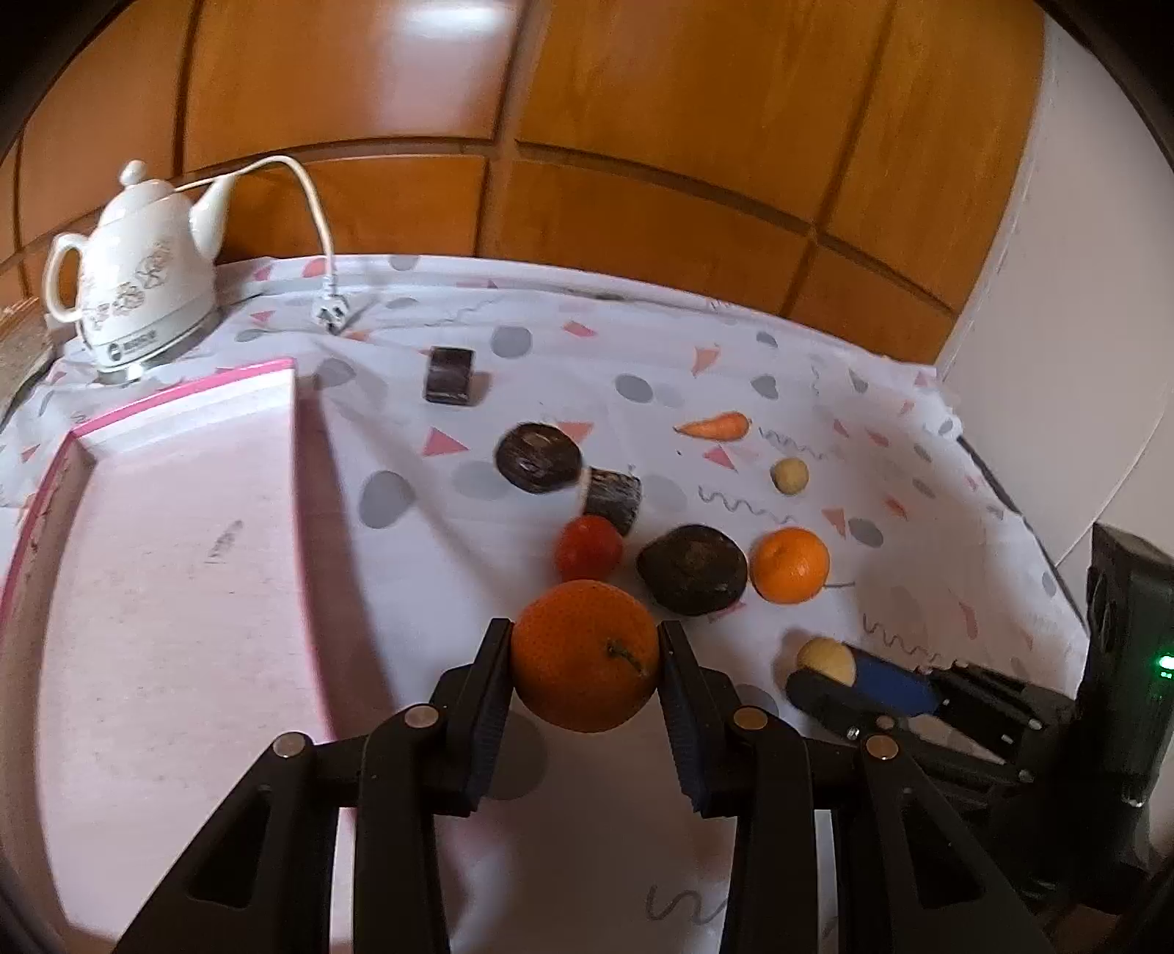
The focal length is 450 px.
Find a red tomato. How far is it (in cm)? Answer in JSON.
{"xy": [588, 548], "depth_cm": 18.9}
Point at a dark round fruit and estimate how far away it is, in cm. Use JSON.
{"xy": [695, 571], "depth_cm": 19.0}
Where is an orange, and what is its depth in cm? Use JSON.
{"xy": [585, 650], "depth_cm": 9.8}
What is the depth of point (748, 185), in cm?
38.7
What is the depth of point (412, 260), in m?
0.367
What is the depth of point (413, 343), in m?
0.301
